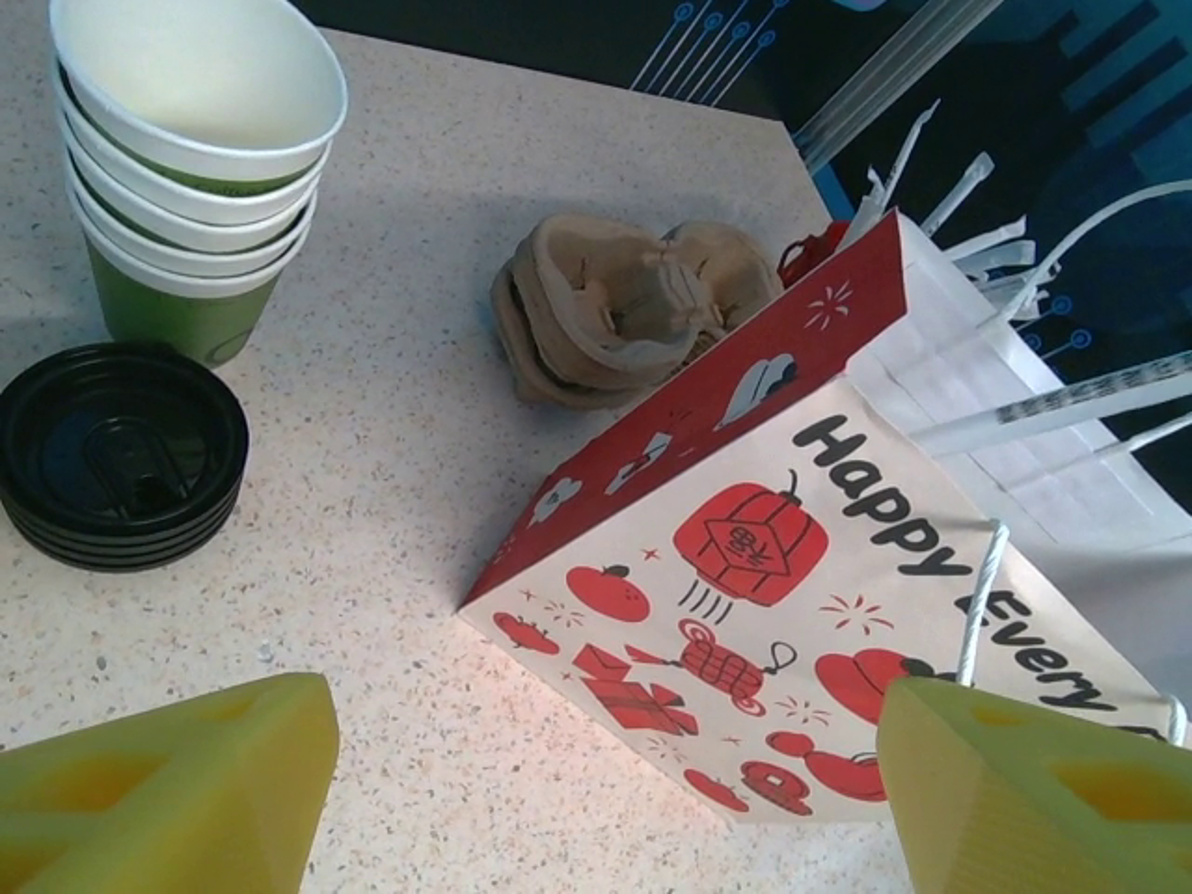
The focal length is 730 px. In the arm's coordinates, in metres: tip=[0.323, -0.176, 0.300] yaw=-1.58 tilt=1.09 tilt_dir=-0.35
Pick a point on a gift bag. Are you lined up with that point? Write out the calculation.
Gift bag: at (751, 557)
Spot straight below the gripper: (250, 811)
Offset right in the image ≈ 0.118 m
Offset up in the image ≈ 0.076 m
Image right, in the arm's axes = (cos(yaw), sin(yaw)) = (cos(-1.58), sin(-1.58)) = (-0.009, -1.000)
Image up, in the arm's axes = (-sin(yaw), cos(yaw)) = (1.000, -0.009)
Move = offset right * image right + offset up * image up = 0.118 * (-0.009, -1.000) + 0.076 * (1.000, -0.009) = (0.075, -0.119) m
Goal = tip + move = (0.323, -0.176) + (0.075, -0.119) = (0.398, -0.295) m
Distance to move = sqrt(0.075^2 + (-0.119)^2) = 0.141 m
Lined up (within 0.02 m)? 0.141 >= 0.02, so no
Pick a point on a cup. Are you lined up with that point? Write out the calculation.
Cup: at (220, 94)
Spot straight below the gripper: (250, 811)
Offset right in the image ≈ -0.087 m
Offset up in the image ≈ 0.229 m
Image right, in the arm's axes = (cos(yaw), sin(yaw)) = (cos(-1.58), sin(-1.58)) = (-0.009, -1.000)
Image up, in the arm's axes = (-sin(yaw), cos(yaw)) = (1.000, -0.009)
Move = offset right * image right + offset up * image up = -0.087 * (-0.009, -1.000) + 0.229 * (1.000, -0.009) = (0.230, 0.085) m
Goal = tip + move = (0.323, -0.176) + (0.230, 0.085) = (0.553, -0.091) m
Distance to move = sqrt(0.230^2 + 0.085^2) = 0.245 m
Lined up (within 0.02 m)? 0.245 >= 0.02, so no
